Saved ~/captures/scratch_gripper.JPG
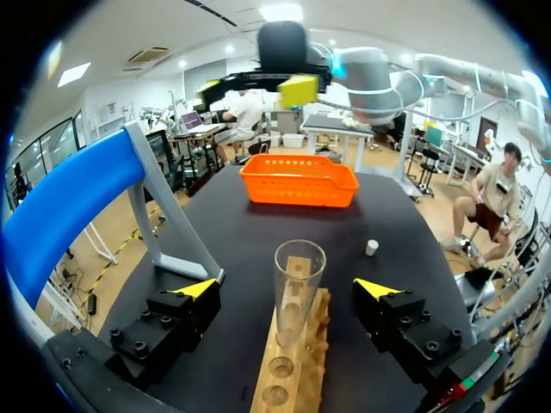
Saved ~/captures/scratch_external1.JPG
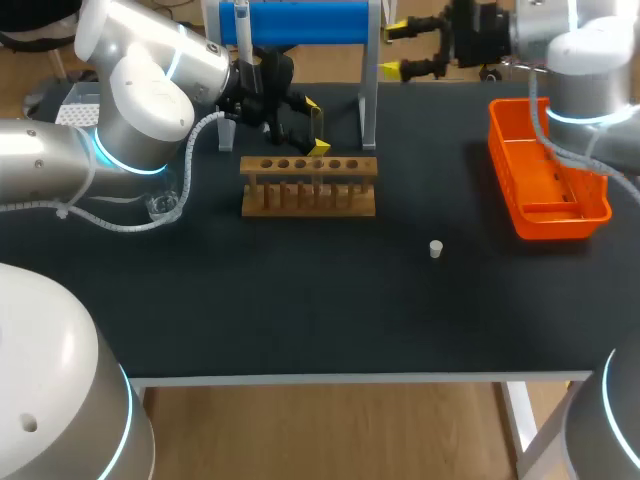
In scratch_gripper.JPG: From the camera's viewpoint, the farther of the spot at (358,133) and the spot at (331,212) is the spot at (358,133).
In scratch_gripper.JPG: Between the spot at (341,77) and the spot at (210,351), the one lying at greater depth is the spot at (341,77).
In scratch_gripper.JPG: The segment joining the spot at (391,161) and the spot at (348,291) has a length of 369 cm.
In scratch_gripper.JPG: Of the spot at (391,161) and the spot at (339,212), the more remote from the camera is the spot at (391,161).
